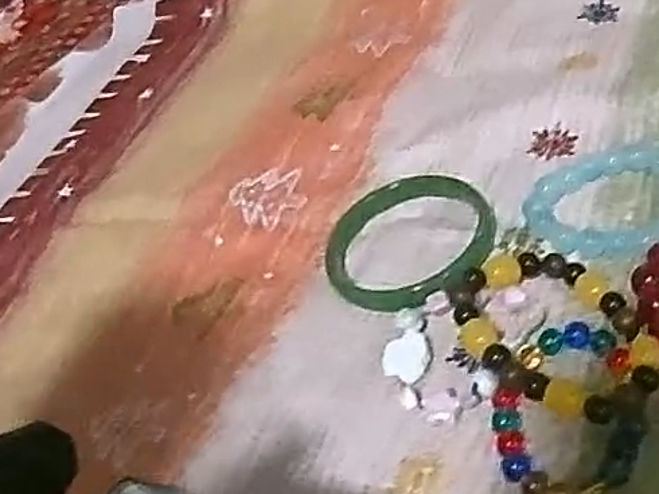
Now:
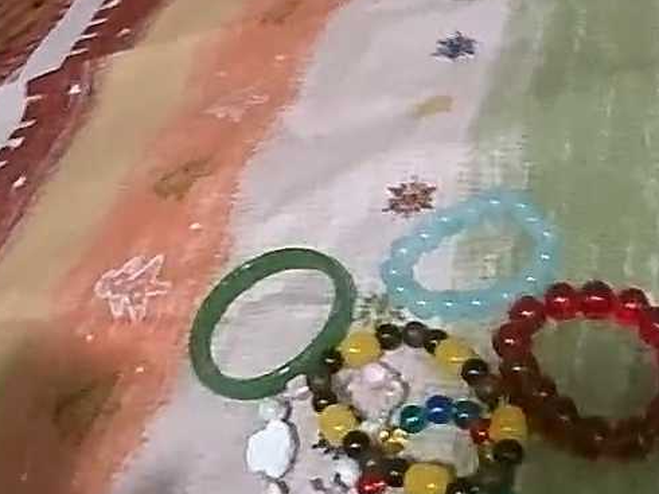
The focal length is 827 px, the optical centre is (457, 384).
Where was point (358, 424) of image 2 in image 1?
[499, 339]
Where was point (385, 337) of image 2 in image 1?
[526, 264]
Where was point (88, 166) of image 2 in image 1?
[221, 84]
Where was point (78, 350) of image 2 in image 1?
[205, 252]
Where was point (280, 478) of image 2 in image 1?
[413, 384]
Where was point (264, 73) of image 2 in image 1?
[408, 15]
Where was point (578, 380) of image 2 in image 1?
out of view
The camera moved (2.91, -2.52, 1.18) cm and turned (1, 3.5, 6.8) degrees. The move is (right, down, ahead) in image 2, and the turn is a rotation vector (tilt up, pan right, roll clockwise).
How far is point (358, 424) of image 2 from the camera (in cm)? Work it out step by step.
Match in image 1: (499, 339)
Lens distortion: small
With the camera's turn undone = (499, 339) rotated by (-1, -3.5, -6.8) degrees = (444, 352)
Parallax in x = 444 - 358 = 86 px
Pixels from centre = 444 - 457 = -13 px
Depth = (focal length × move right - pixels from centre × move ahead) / parallax = (827 × 2.91 - (-13) × 1.18) / 86 = (2406.57 - (-15.34)) / 86 = 2421.91 / 86 = 28.2 cm
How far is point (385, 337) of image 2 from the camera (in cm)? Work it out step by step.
Match in image 1: (526, 264)
Lens distortion: small
With the camera's turn undone = (526, 264) rotated by (-1, -3.5, -6.8) degrees = (462, 275)
Parallax in x = 462 - 385 = 77 px
Pixels from centre = 462 - 457 = 5 px
Depth = (focal length × move right - pixels from centre × move ahead) / parallax = (827 × 2.91 - 5 × 1.18) / 77 = (2406.57 - 5.9) / 77 = 2400.67 / 77 = 31.2 cm
